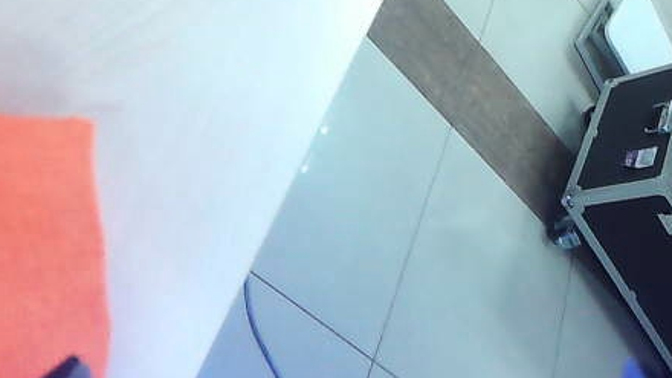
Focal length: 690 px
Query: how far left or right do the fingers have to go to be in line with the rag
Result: Left by 14.4 centimeters.
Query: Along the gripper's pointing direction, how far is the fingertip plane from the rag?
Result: About 12.8 centimeters.
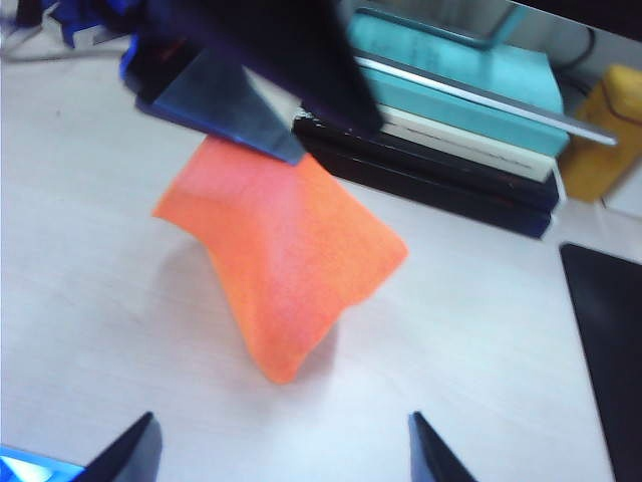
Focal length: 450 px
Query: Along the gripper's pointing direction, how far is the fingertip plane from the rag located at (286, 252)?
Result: About 15.9 centimeters.
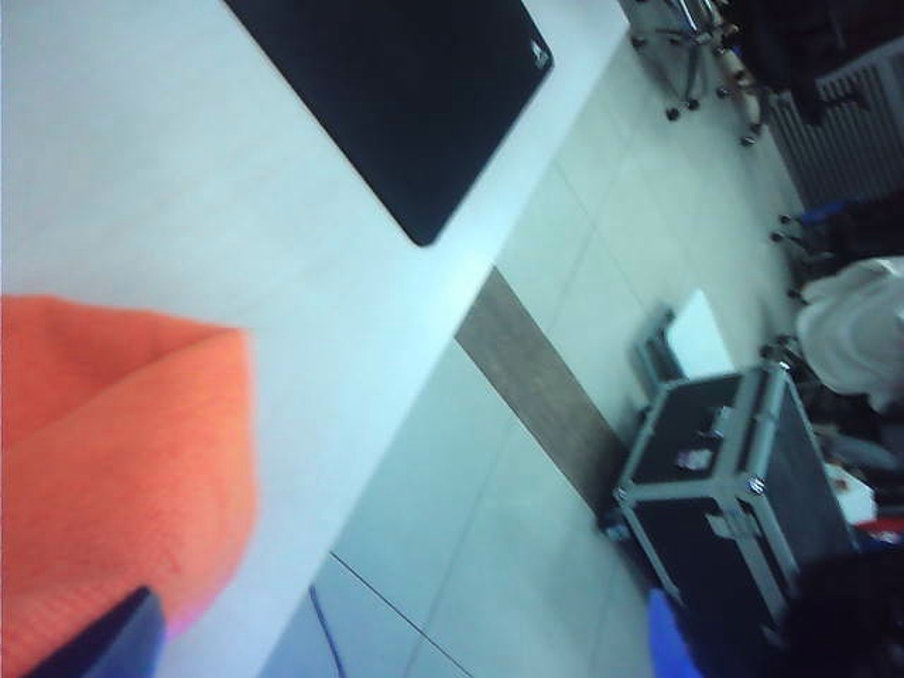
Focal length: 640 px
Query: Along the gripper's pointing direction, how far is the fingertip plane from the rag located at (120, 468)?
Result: About 9.8 centimeters.
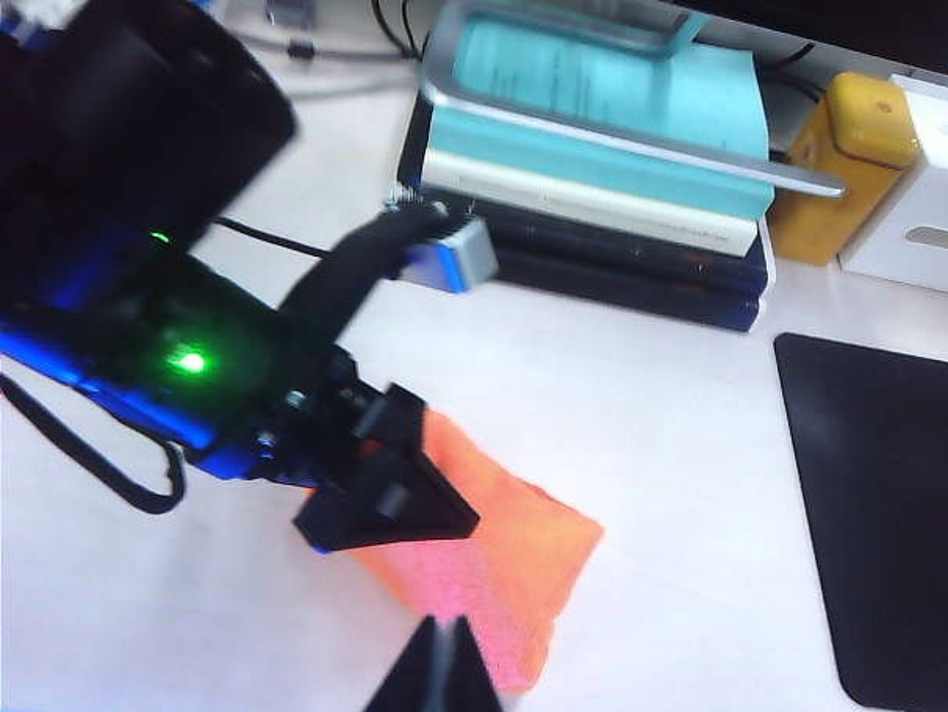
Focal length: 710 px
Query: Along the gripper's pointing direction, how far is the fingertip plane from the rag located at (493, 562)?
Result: About 21.1 centimeters.
